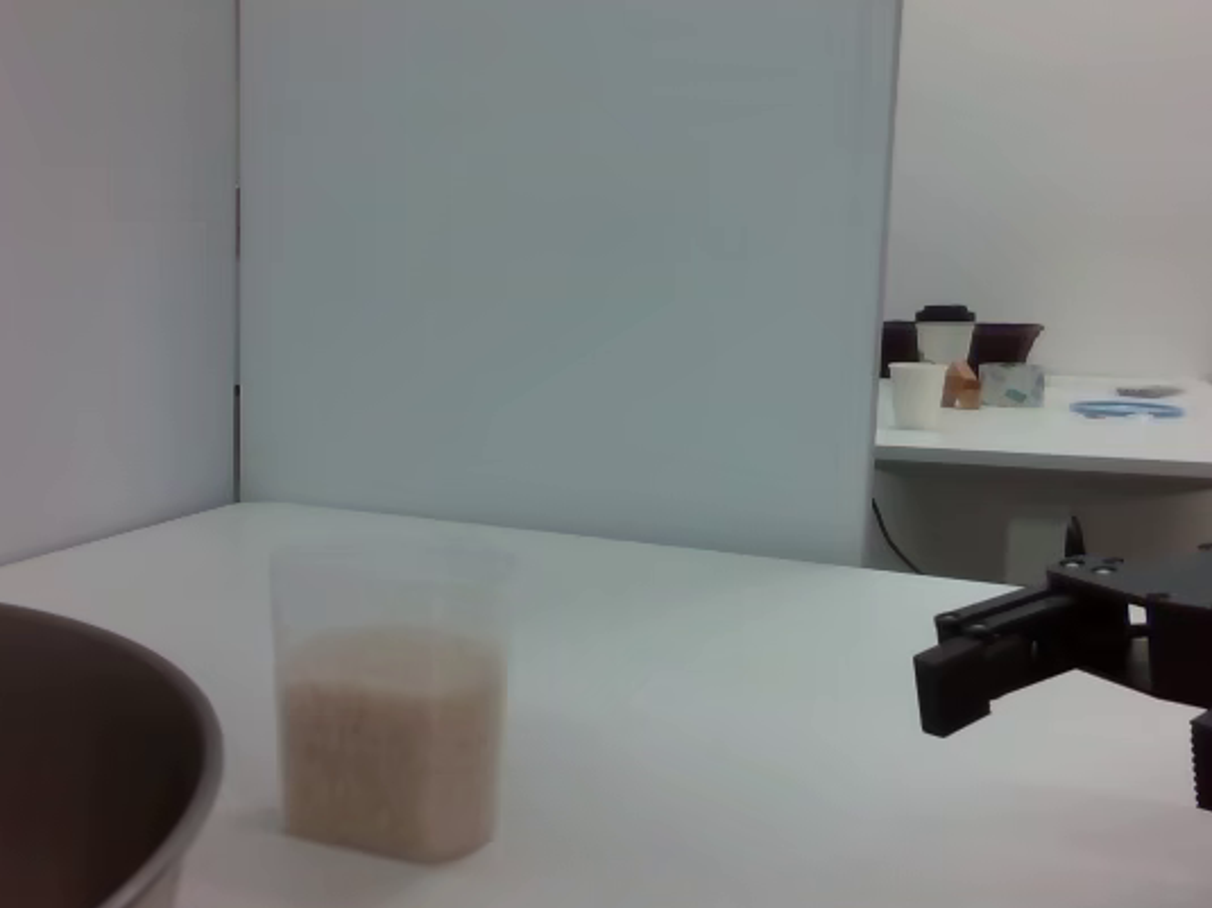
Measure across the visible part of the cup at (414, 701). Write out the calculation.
Real size ≈ 6.0 cm
Edge pixels: (276, 697), (501, 705)
Size in the image = √((501 - 276)² + (705 - 697)²) = 225 px
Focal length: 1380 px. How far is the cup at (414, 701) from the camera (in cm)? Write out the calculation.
Depth = focal length · real size / size in the image = 1380 · 6.0 / 225 = 36.8 cm
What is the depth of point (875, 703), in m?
0.50
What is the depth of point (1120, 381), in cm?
186.4
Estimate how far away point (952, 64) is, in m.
1.90
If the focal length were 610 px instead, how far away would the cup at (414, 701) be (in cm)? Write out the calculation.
Depth = focal length · real size / size in the image = 610 · 6.0 / 225 = 16.3 cm
